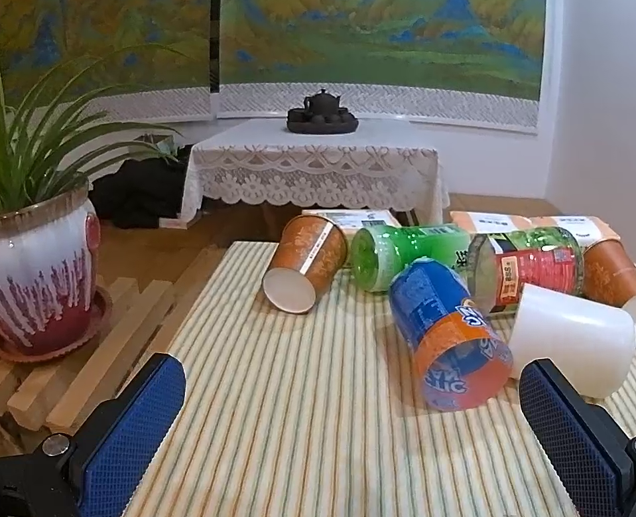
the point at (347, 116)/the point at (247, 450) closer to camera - the point at (247, 450)
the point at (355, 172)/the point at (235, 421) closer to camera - the point at (235, 421)
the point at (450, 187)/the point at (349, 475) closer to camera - the point at (349, 475)
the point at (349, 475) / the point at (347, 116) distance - 1.252 meters
